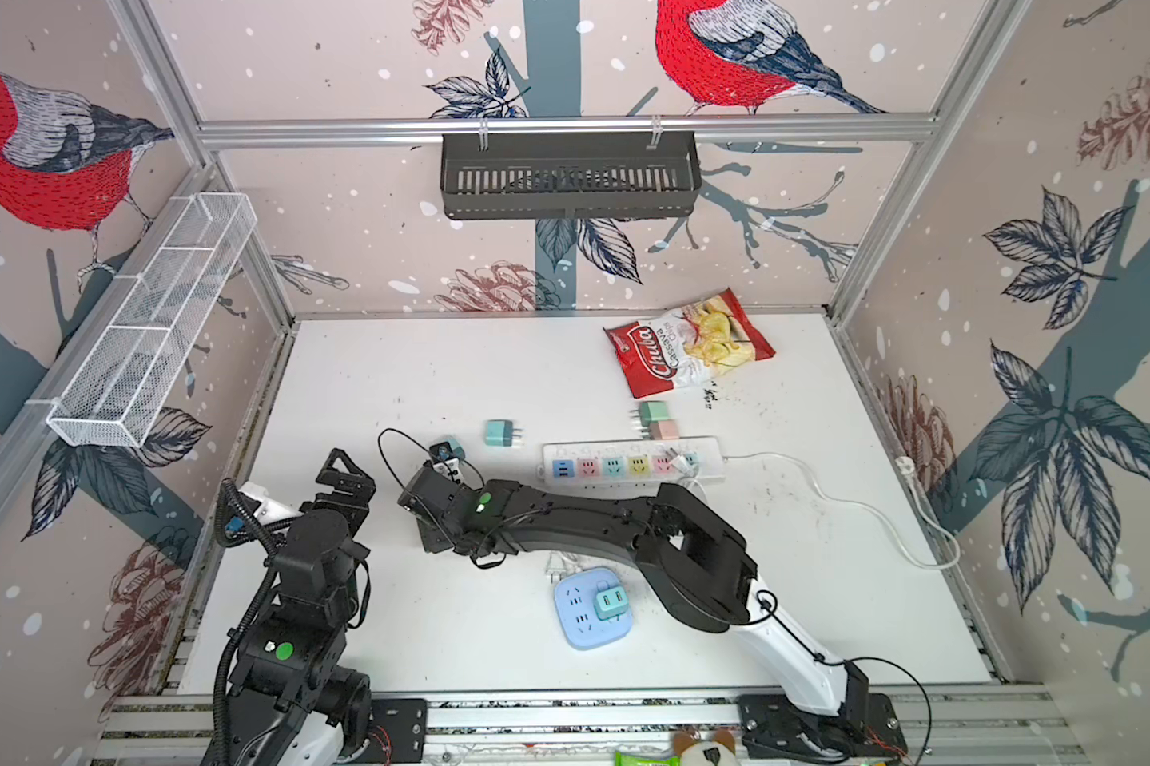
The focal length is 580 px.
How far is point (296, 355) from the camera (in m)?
1.18
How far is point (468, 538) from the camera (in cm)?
67.4
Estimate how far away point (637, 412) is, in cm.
107.3
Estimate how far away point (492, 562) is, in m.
0.78
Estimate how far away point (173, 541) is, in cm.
91.4
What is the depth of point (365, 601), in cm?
65.1
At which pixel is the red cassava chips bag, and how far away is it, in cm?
(682, 347), 111.5 cm
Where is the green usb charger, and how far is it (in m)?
(649, 411), 1.047 m
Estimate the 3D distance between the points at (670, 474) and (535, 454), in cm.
23.3
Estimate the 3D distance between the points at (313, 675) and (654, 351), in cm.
80.1
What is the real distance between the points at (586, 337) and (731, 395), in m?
0.30
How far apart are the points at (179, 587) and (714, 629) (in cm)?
82.9
